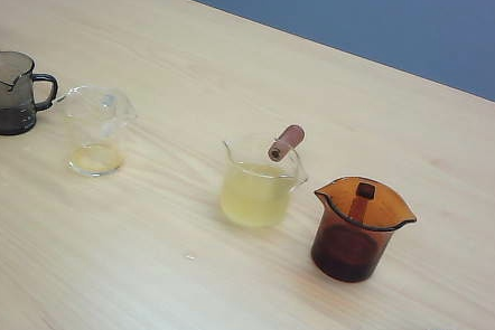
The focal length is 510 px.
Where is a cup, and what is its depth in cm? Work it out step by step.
Location: (3, 77)
Edges: (4, 52), (28, 130)
Apparent size = √((28 − 4)² + (130 − 52)²) = 82 px
Actual size ≈ 7.8 cm
Depth = focal length × actual size ÷ apparent size = 510 × 7.8 ÷ 82 = 48.5 cm
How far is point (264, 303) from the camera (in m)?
0.37
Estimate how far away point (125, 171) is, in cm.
46.6
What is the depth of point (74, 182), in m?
0.45
